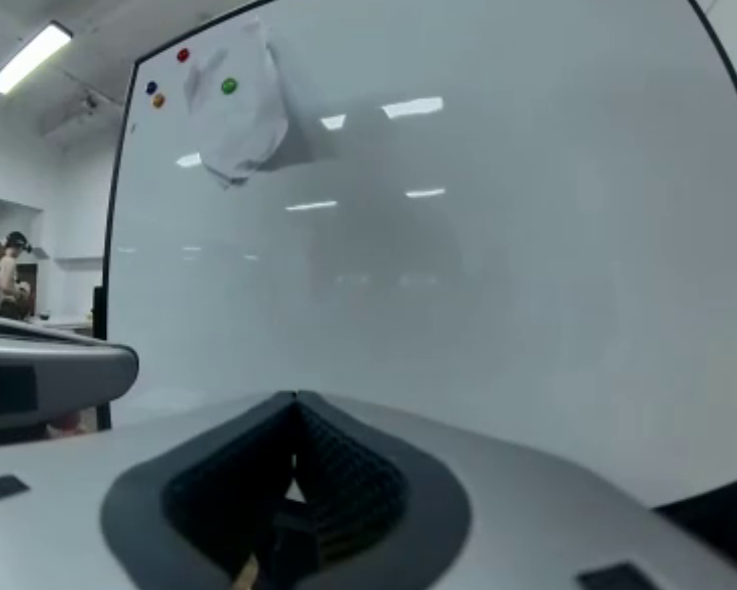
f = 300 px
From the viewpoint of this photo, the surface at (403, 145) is 38.3 cm away.
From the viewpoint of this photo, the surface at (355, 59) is 38.8 cm away.
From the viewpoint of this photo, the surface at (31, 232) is 243.8 cm away.
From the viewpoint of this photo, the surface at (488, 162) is 36.5 cm away.
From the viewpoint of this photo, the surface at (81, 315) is 248.7 cm away.
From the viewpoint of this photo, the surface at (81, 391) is 9.0 cm away.
